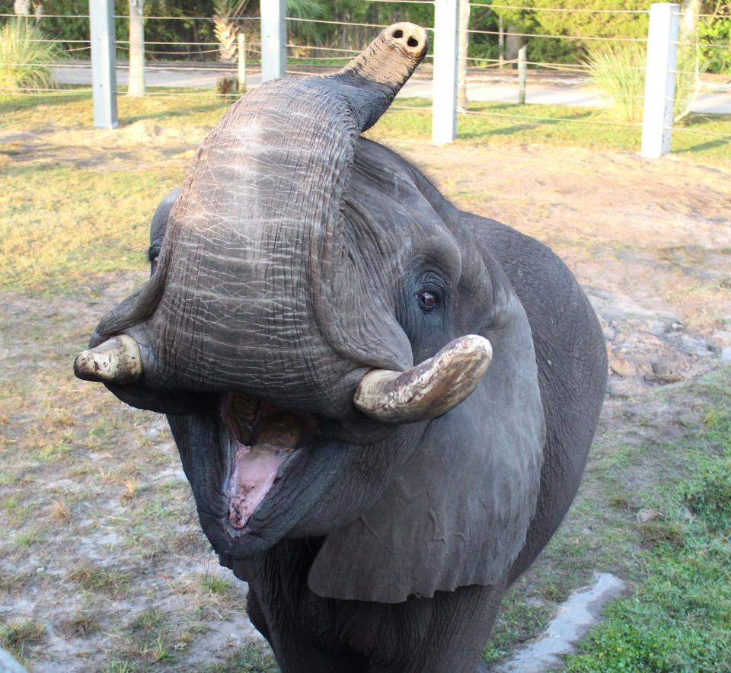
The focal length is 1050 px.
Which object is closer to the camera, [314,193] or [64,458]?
[314,193]

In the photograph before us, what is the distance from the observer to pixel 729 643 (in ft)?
13.0

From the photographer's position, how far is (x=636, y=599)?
14.1 ft

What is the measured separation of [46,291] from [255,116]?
6396mm

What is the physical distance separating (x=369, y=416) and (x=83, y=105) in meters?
14.3

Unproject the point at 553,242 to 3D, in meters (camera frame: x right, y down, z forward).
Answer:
(1.64, -0.82, 9.11)

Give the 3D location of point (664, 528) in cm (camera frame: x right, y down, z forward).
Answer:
(140, 90, 490)

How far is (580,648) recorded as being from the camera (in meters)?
3.98

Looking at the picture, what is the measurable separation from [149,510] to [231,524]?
315 cm

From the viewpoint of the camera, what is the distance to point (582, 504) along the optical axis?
520 centimetres

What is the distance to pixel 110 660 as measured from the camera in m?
3.87

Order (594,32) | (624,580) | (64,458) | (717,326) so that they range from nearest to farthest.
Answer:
(624,580), (64,458), (717,326), (594,32)

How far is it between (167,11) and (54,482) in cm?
2540

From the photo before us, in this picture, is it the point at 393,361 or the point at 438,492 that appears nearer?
the point at 393,361

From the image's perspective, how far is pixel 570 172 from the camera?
11.7m

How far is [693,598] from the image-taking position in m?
4.29

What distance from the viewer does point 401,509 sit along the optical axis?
240 cm

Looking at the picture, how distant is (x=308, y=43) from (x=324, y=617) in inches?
1124

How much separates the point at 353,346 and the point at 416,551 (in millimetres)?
774

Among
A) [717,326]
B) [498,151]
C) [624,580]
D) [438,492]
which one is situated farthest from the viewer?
[498,151]

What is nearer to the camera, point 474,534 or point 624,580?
point 474,534

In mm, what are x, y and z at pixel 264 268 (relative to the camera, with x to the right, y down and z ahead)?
(-161, -109, 1673)

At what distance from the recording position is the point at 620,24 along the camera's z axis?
24547mm
